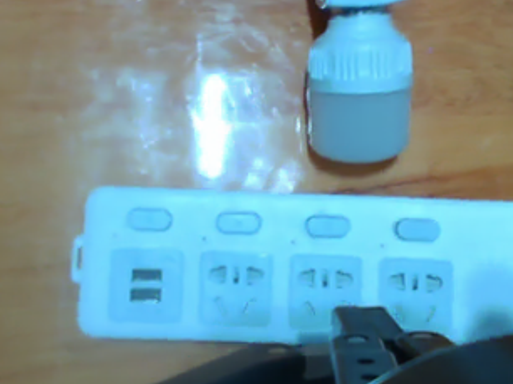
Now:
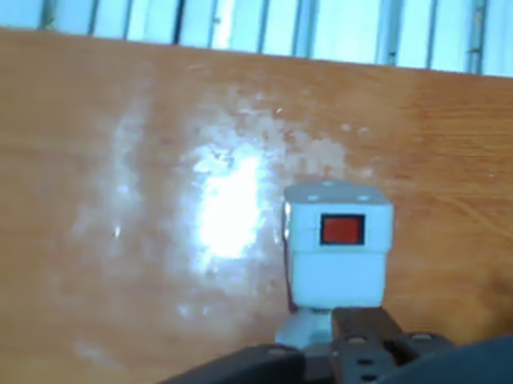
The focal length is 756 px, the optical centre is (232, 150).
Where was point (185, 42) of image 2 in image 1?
out of view
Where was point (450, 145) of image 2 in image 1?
out of view
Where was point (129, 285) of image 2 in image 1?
[160, 38]
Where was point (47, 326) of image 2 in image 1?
[85, 82]
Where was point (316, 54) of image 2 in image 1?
out of view
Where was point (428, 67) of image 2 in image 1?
out of view
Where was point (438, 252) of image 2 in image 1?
out of view
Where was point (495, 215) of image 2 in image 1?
out of view
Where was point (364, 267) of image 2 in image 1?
out of view
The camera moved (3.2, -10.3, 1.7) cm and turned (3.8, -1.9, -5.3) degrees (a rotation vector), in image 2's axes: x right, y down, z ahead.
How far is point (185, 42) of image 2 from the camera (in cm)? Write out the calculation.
Same point in image 1: out of view, so can't triangulate
Depth ≈ 41.1 cm
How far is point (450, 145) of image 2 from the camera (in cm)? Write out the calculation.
Same point in image 1: out of view, so can't triangulate
Depth ≈ 39.4 cm
